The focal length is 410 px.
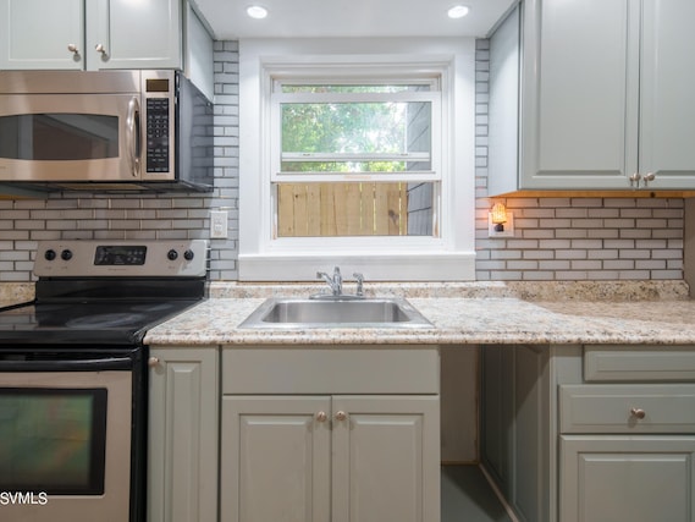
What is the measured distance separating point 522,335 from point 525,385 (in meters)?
0.32

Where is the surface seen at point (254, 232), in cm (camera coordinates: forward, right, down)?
(197, -45, -14)

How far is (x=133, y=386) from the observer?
1.22 meters

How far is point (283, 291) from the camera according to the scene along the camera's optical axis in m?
1.94

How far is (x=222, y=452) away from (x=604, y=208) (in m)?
1.98

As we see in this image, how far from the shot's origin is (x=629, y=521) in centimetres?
134

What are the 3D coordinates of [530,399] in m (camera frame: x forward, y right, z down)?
(1.49, 0.65, 0.49)

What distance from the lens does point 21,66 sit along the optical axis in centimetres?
157

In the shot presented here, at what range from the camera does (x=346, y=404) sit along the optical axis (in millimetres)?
1285

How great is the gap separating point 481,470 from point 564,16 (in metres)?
2.04

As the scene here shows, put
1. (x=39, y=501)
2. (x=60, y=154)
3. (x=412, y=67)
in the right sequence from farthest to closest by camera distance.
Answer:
(x=412, y=67), (x=60, y=154), (x=39, y=501)

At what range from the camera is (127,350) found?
1225mm

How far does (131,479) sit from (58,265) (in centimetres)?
112

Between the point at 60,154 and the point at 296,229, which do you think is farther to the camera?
the point at 296,229

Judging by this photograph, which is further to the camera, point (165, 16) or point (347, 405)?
point (165, 16)

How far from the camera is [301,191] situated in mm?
2117

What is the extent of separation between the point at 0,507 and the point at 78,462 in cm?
26

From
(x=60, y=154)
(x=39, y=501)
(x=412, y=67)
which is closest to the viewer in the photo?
(x=39, y=501)

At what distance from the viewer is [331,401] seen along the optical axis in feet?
4.22

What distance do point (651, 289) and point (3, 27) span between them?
3048mm

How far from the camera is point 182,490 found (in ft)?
4.15

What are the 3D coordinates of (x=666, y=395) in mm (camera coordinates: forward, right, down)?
(1342, 1006, 425)

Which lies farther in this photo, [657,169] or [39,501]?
[657,169]
